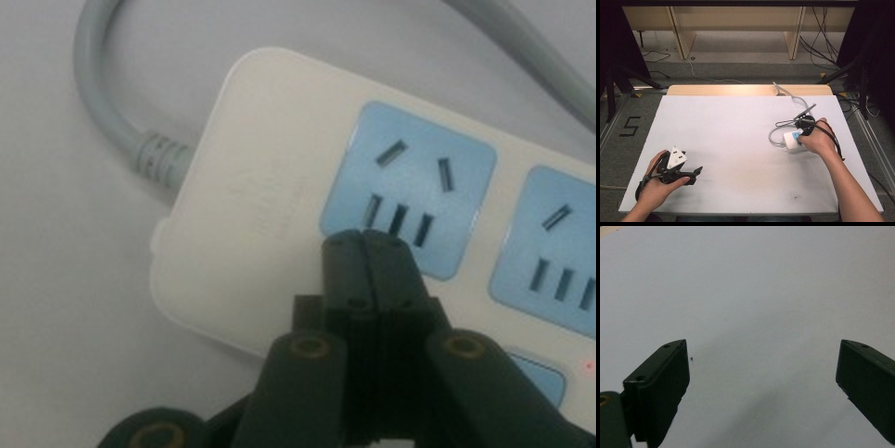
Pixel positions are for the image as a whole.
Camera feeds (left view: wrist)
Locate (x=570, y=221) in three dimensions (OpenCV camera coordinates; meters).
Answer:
(0.064, 0.000, 0.108)

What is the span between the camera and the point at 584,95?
13.5 cm

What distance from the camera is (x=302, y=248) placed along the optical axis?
0.109 metres

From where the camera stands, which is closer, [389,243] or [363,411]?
[363,411]

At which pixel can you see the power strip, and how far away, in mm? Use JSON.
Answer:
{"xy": [271, 206], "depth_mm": 110}

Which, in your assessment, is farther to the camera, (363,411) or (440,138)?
(440,138)

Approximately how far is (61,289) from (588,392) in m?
0.140

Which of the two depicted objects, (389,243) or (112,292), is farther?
(112,292)

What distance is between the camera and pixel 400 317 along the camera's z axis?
0.073 m

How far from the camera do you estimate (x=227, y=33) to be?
0.143 metres

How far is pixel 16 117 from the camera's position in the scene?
0.464 ft

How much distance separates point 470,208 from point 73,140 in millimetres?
112

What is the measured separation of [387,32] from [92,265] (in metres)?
0.110

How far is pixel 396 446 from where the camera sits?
5.23 inches

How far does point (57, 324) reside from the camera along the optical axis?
0.137 metres

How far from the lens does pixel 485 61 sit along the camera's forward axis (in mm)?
141

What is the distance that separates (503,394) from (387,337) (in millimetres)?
20

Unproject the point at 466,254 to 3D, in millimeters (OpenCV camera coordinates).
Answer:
(39, 7, 108)
